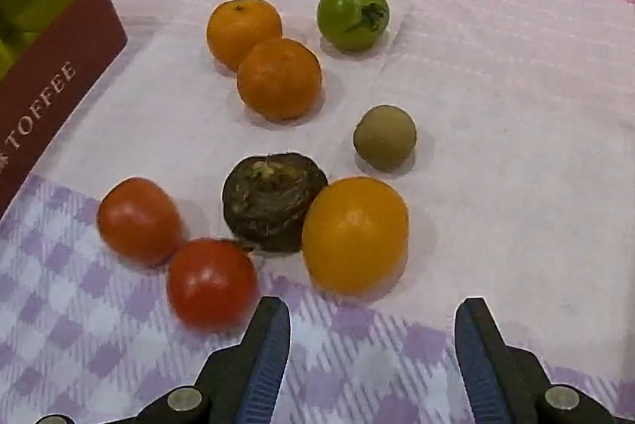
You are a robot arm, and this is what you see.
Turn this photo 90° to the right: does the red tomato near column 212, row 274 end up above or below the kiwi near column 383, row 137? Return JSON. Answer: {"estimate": "above"}
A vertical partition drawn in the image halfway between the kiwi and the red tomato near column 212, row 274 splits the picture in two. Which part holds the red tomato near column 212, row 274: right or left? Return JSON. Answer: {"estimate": "left"}
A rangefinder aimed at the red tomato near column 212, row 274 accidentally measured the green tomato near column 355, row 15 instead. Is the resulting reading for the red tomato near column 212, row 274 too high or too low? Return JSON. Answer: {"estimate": "too high"}
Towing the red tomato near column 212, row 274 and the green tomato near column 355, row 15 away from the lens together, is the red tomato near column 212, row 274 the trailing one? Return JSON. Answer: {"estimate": "yes"}
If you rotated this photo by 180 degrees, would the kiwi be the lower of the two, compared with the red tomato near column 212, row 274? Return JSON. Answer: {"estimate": "yes"}
